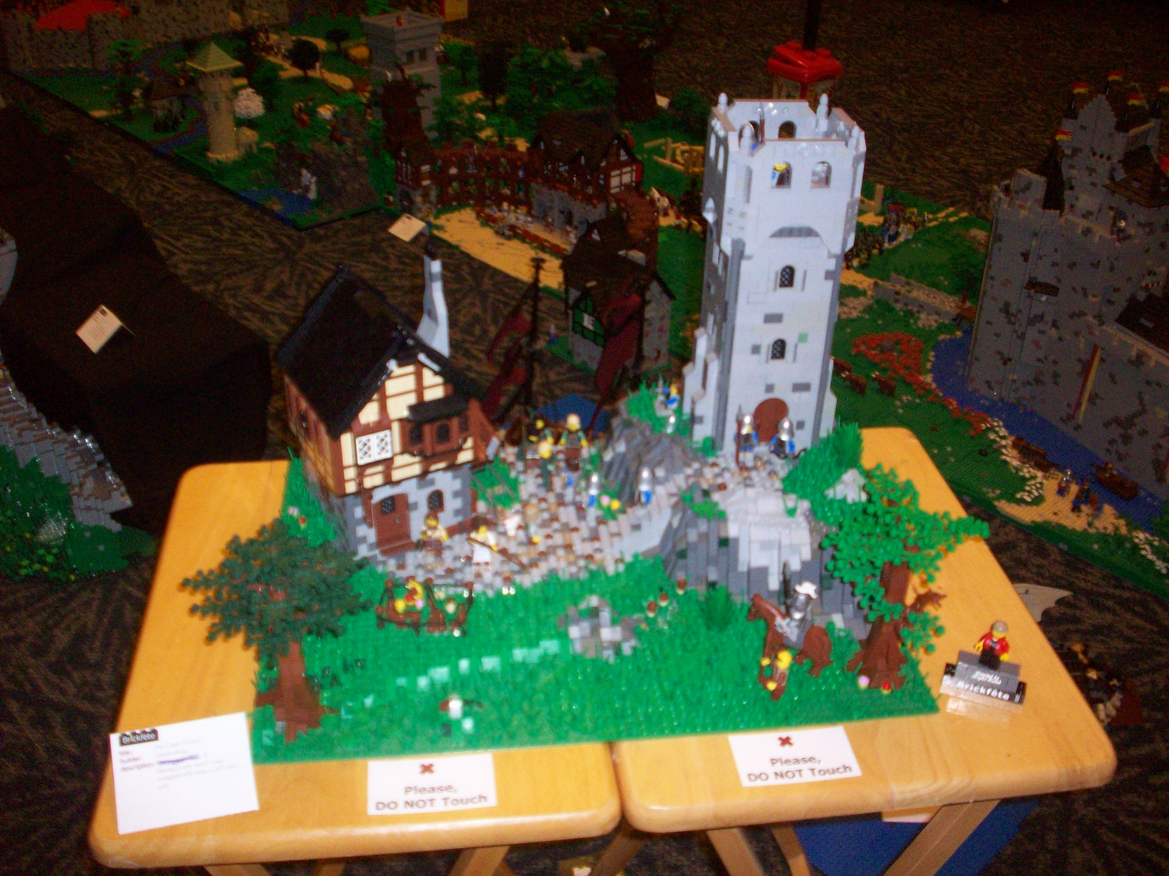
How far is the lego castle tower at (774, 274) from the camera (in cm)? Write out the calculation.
Opposite edges: (794, 98), (762, 442)
Physical span ~ 30.0 cm
Span in pixels = sqrt((794 - 762)**2 + (442 - 98)**2) = 345 px
Focal length ~ 1250 px
Distance from the camera = focal length * physical span / span in pixels = 1250 * 30.0 / 345 = 108.7 cm
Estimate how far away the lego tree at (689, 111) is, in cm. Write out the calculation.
Opposite edges: (672, 96), (704, 134)
Physical span ~ 16.7 cm
Span in pixels = sqrt((704 - 672)**2 + (134 - 96)**2) = 50 px
Distance from the camera = focal length * physical span / span in pixels = 1250 * 16.7 / 50 = 417.5 cm
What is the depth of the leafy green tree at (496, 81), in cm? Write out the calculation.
Opposite edges: (504, 43), (493, 109)
Physical span ~ 23.4 cm
Span in pixels = sqrt((504 - 493)**2 + (109 - 43)**2) = 67 px
Distance from the camera = focal length * physical span / span in pixels = 1250 * 23.4 / 67 = 436.6 cm
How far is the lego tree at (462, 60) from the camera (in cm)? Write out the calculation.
Opposite edges: (460, 41), (460, 85)
Physical span ~ 16.2 cm
Span in pixels = 85 - 41 = 44 px
Distance from the camera = focal length * physical span / span in pixels = 1250 * 16.2 / 44 = 460.2 cm
